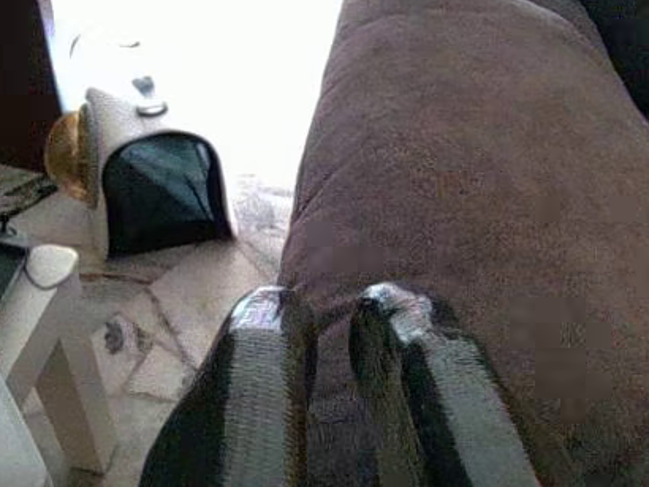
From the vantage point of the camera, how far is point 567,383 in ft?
0.798

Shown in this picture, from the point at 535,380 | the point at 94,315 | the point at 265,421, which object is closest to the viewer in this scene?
the point at 265,421

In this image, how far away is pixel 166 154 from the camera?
0.959m

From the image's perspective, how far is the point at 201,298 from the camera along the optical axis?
956mm

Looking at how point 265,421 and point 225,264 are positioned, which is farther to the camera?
point 225,264

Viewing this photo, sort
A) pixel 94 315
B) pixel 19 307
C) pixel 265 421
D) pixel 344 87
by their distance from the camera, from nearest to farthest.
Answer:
pixel 265 421 < pixel 344 87 < pixel 19 307 < pixel 94 315

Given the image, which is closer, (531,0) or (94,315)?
(531,0)

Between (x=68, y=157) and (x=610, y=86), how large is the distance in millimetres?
776

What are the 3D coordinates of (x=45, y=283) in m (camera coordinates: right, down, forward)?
(-0.239, 0.034, 0.529)

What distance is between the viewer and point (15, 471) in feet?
1.235

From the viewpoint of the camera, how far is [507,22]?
0.460m

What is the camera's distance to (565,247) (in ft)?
0.938

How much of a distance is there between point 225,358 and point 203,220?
3.184 feet

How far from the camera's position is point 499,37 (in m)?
0.433

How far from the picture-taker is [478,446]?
61mm

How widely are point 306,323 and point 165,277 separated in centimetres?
92.2

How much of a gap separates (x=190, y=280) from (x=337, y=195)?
2.304 feet

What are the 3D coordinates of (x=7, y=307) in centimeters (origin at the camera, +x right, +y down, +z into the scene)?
(-26.0, 5.2, 50.3)

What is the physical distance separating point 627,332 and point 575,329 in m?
0.025

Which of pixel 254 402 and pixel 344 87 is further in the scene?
pixel 344 87

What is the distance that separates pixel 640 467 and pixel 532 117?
0.629 ft

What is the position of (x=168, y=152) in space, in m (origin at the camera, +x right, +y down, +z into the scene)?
(-0.237, -0.138, 0.958)

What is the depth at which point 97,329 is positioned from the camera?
2.958 feet
